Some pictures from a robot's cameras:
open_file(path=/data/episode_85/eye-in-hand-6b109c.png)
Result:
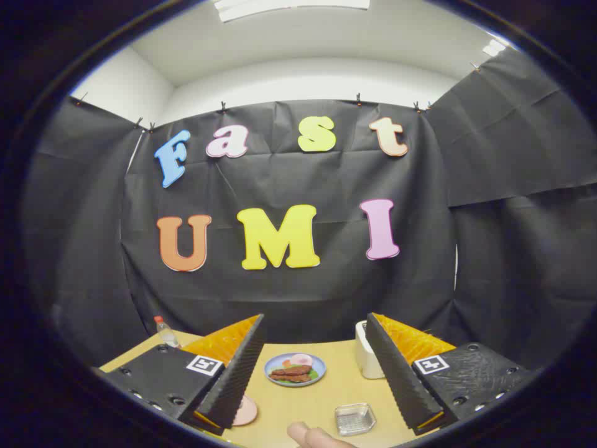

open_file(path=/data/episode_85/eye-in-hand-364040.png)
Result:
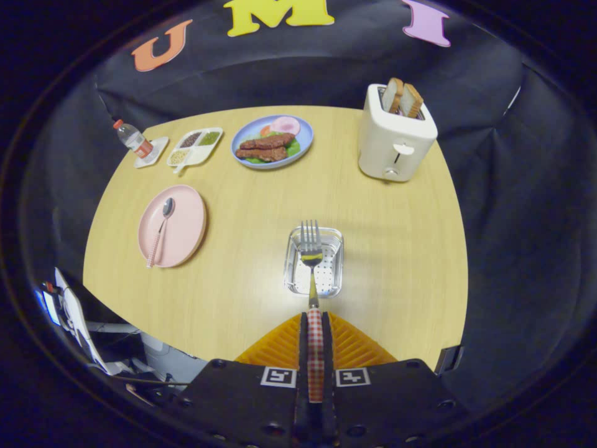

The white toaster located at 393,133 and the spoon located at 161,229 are 0.53 metres apart.
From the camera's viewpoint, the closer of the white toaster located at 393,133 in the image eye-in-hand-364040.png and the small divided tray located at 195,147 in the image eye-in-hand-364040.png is the white toaster.
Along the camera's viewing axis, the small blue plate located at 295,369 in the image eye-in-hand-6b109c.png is 0.47 metres out.
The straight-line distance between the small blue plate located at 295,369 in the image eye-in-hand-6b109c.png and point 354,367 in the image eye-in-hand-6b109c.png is 0.19 metres.
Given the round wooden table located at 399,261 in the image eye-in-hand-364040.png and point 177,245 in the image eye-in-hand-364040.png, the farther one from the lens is point 177,245 in the image eye-in-hand-364040.png.
